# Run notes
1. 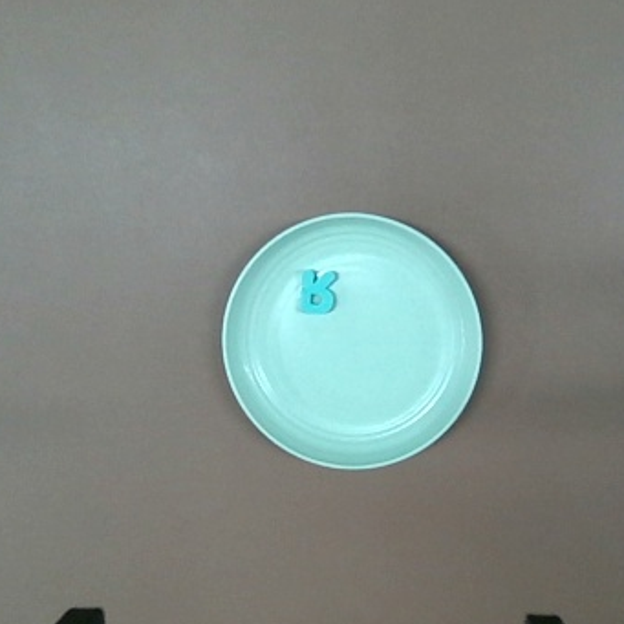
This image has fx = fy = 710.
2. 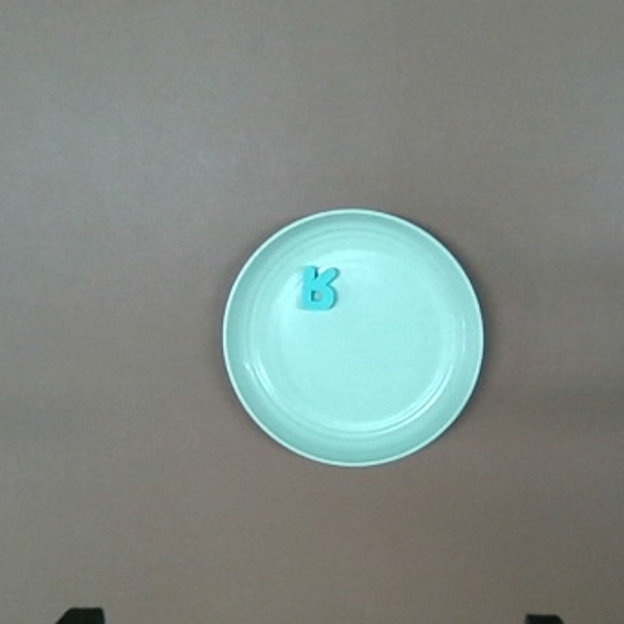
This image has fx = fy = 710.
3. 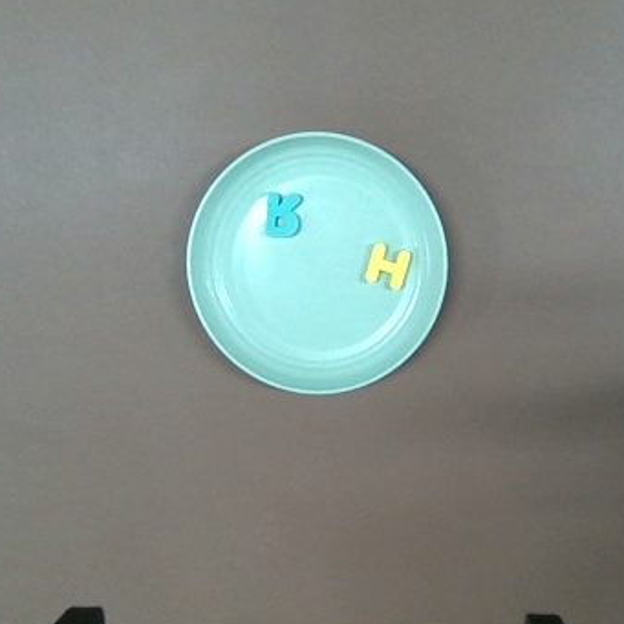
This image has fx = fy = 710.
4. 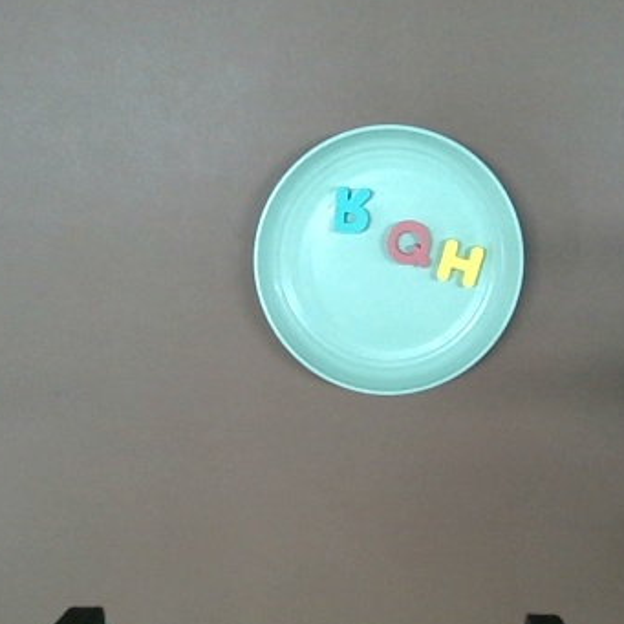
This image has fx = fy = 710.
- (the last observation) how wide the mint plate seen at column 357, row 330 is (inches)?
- 8.0in
